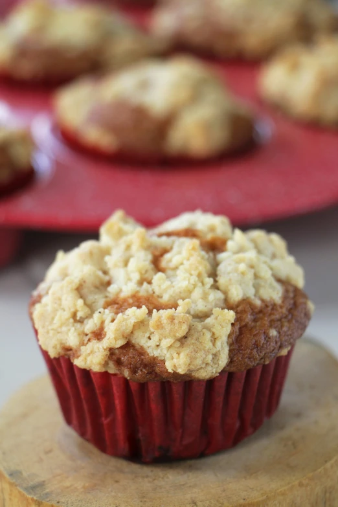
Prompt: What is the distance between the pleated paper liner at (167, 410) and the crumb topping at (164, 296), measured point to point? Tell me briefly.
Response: Around 3.1 cm.

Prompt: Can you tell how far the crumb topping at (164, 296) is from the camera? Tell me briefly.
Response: Somewhere near 29.0 cm.

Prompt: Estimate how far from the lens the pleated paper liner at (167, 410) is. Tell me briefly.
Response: I'd say 29.7 cm.

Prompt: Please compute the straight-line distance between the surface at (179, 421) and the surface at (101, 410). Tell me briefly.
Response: Just about 2.1 cm.

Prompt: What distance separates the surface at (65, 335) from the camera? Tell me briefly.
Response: The surface at (65, 335) sits about 28.9 cm away.

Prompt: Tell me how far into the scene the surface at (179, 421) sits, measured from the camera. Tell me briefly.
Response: About 29.8 cm from the camera.

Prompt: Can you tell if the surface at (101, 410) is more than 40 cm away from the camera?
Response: no

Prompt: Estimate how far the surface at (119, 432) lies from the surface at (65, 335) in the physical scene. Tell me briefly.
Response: About 3.2 cm.

